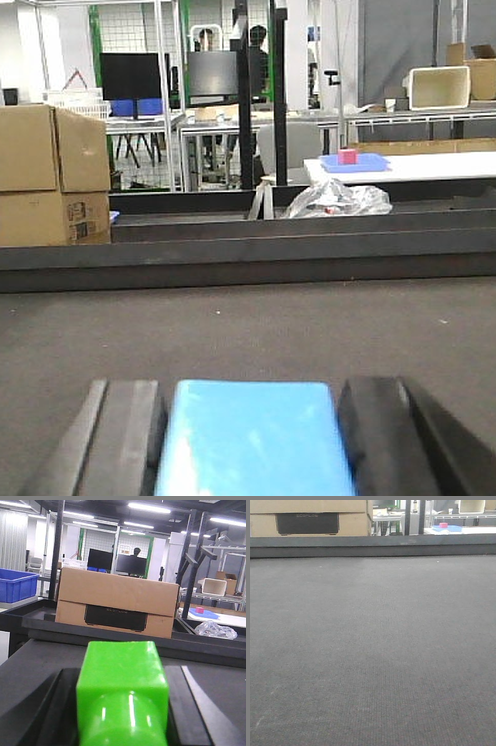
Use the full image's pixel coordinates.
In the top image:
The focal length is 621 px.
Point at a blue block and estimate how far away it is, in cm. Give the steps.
Position in the image: (252, 460)
Opposite edges: (157, 479), (352, 479)
Span in pixels = 352 − 157 = 195 px
Physical span ≈ 2.6 cm
Distance = focal length × physical span ÷ span in pixels = 621 × 2.6 ÷ 195 = 8.3 cm
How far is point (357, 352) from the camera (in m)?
0.749
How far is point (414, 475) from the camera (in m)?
0.087
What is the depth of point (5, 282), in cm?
101.1
